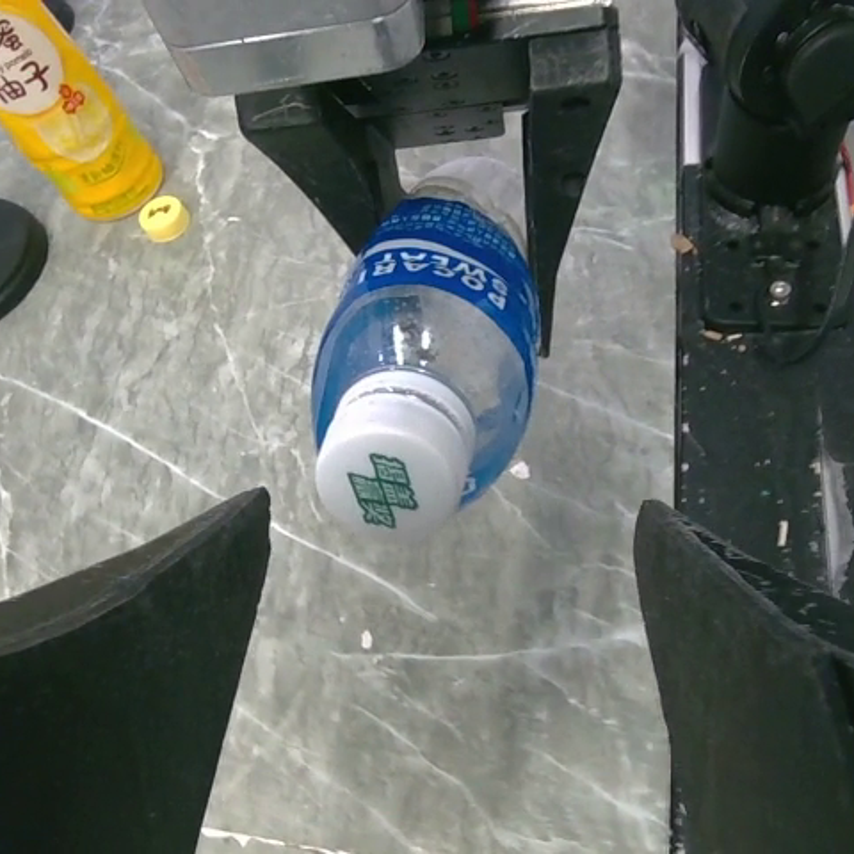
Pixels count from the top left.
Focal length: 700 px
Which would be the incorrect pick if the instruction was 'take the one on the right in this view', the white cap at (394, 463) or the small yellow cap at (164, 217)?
the small yellow cap
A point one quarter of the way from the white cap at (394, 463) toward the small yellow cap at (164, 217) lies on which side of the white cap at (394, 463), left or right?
left
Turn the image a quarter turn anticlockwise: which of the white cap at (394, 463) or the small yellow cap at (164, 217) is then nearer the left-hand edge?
the small yellow cap
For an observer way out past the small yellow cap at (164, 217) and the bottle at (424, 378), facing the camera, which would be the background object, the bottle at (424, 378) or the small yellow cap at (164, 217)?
the bottle
